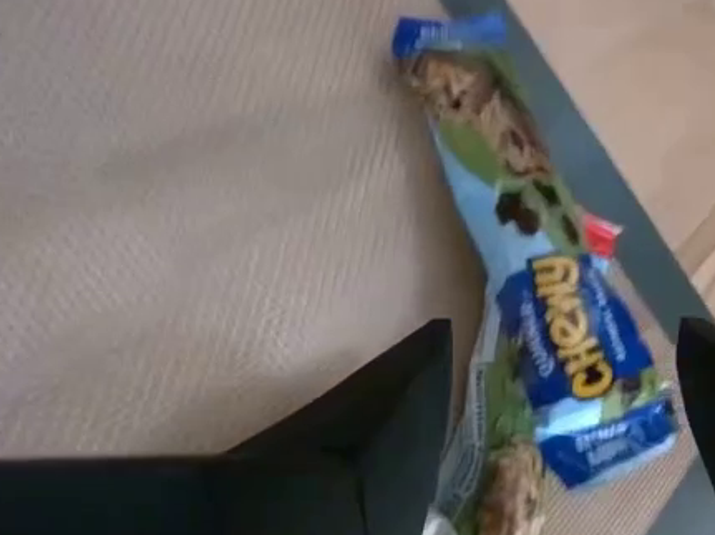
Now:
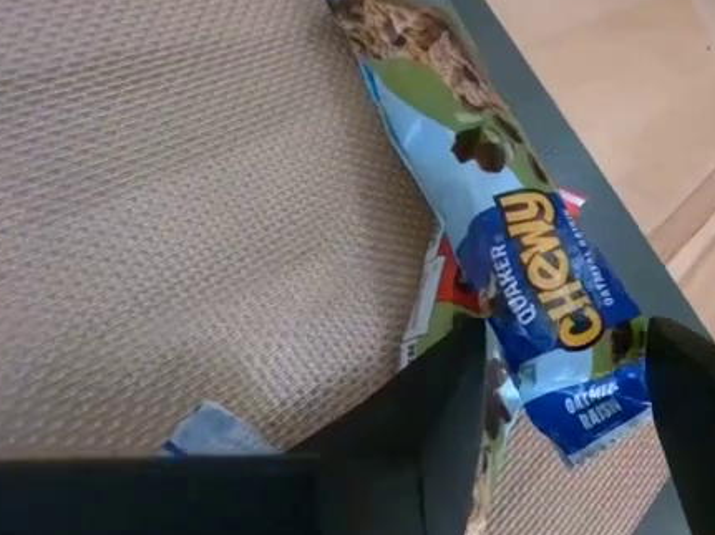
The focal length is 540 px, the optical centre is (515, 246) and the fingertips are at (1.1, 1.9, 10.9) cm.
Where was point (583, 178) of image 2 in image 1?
[612, 201]
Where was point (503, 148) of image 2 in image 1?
[539, 213]
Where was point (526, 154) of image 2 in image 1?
[560, 216]
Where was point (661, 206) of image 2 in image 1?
[688, 220]
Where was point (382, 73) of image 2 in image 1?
[440, 130]
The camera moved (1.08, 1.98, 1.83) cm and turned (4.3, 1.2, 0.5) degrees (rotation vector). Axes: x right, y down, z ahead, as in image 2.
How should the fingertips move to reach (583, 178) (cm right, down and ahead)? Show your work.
In image 1: (612, 201)
Lens distortion: small
With the camera's turn undone = (612, 201) rotated by (-4.3, -1.2, -0.5) degrees = (600, 241)
Shift in y = 241 - 178 = 63 px
Pixels from centre = 241 - 246 = -5 px
Depth = (focal length × move down - pixels from centre × move ahead) / shift = (540 × 1.98 - (-5) × 1.83) / 63 = (1069.2 - (-9.15)) / 63 = 1078.35 / 63 = 17.1 cm
Right of the camera = (x - centre x) × depth / focal length = (583 - 515) × 17.1 / 540 = 2.2 cm
Down from the camera = (y - centre y) × depth / focal length = (178 - 246) × 17.1 / 540 = -2.2 cm
From the fingertips = (right, down, depth) - fingertips = (2.2, -2.2, 17.1) - (1.1, 1.9, 10.9) = (1.1, -4.1, 6.2) cm
Between the fingers? no
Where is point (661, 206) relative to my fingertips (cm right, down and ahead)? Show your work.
In image 1: (688, 220)
Lens distortion: small
With the camera's turn undone = (688, 220) rotated by (-4.3, -1.2, -0.5) degrees = (675, 259)
Shift in y = 259 - 206 = 53 px
Pixels from centre = 259 - 246 = 13 px
Depth = (focal length × move down - pixels from centre × move ahead) / shift = (540 × 1.98 - 13 × 1.83) / 53 = (1069.2 - 23.79) / 53 = 1045.41 / 53 = 19.7 cm
Right of the camera = (x - centre x) × depth / focal length = (661 - 515) × 19.7 / 540 = 5.3 cm
Down from the camera = (y - centre y) × depth / focal length = (206 - 246) × 19.7 / 540 = -1.5 cm
From the fingertips = (right, down, depth) - fingertips = (5.3, -1.5, 19.7) - (1.1, 1.9, 10.9) = (4.2, -3.4, 8.8) cm
Between the fingers? no
